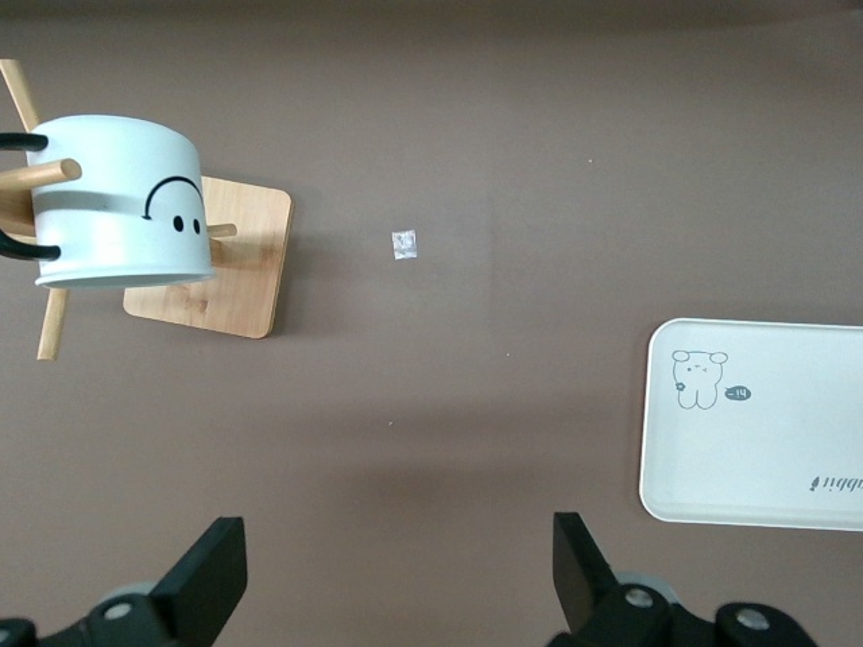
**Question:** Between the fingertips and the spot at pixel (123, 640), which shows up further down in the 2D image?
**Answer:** the spot at pixel (123, 640)

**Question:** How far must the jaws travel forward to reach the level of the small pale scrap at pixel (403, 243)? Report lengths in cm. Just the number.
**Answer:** 40.6

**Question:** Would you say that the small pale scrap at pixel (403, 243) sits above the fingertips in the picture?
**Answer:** yes

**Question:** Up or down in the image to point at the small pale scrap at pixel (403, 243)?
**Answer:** up

